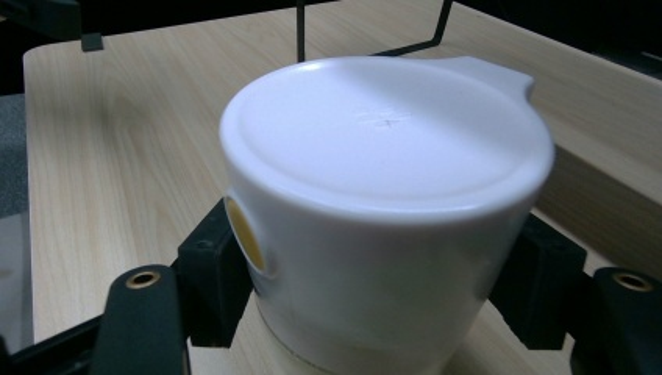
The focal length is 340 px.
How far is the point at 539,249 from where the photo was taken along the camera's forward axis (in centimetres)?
7.1

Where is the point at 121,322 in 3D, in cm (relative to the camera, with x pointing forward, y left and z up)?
(5.5, 3.4, -2.2)

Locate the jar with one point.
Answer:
[383,203]

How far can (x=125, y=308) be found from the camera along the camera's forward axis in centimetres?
5.8

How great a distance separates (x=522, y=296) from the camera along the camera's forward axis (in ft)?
0.25

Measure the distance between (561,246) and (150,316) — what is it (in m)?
0.08

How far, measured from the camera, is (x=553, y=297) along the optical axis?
0.07 meters

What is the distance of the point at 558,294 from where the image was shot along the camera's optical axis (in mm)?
71

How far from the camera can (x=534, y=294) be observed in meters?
0.07

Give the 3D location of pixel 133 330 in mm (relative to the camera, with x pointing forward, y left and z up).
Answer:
(54, 31, -23)

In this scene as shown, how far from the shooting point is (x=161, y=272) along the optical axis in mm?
67

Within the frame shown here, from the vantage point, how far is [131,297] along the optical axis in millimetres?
60
